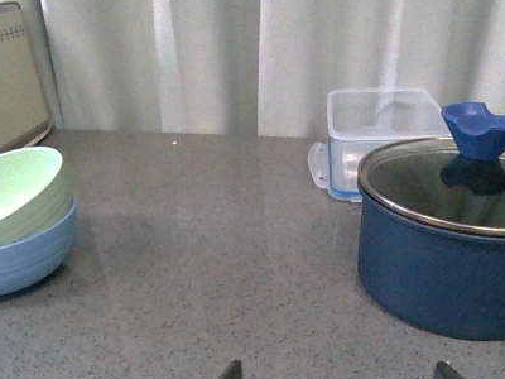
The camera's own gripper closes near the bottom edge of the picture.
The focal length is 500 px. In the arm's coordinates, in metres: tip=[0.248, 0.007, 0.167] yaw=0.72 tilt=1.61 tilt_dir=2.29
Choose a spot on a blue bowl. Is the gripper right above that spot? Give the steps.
Blue bowl: pixel (6, 268)
Where the gripper would land: below the picture
Gap right in the picture ≈ -0.205 m
Gap up in the picture ≈ 0.223 m
Picture right, in the arm's axes = (cos(yaw), sin(yaw)) = (cos(0.72), sin(0.72)) = (0.752, 0.659)
Picture up, in the arm's axes = (-sin(yaw), cos(yaw)) = (-0.659, 0.752)
Move = gap right · picture right + gap up · picture up = -0.205 · (0.752, 0.659) + 0.223 · (-0.659, 0.752) = (-0.301, 0.033) m
Target = tip + move = (0.248, 0.007) + (-0.301, 0.033) = (-0.053, 0.040) m
Distance to move = √((-0.301)² + 0.033²) = 0.303 m
Lined up (within 0.02 m)? 0.303 ≥ 0.02, so no
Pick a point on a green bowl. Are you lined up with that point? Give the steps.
Green bowl: pixel (10, 182)
Where the gripper would land: below the picture
Gap right in the picture ≈ -0.248 m
Gap up in the picture ≈ 0.328 m
Picture right, in the arm's axes = (cos(yaw), sin(yaw)) = (cos(0.72), sin(0.72)) = (0.752, 0.659)
Picture up, in the arm's axes = (-sin(yaw), cos(yaw)) = (-0.659, 0.752)
Move = gap right · picture right + gap up · picture up = -0.248 · (0.752, 0.659) + 0.328 · (-0.659, 0.752) = (-0.403, 0.083) m
Target = tip + move = (0.248, 0.007) + (-0.403, 0.083) = (-0.155, 0.090) m
Distance to move = √((-0.403)² + 0.083²) = 0.411 m
Lined up (within 0.02 m)? 0.411 ≥ 0.02, so no
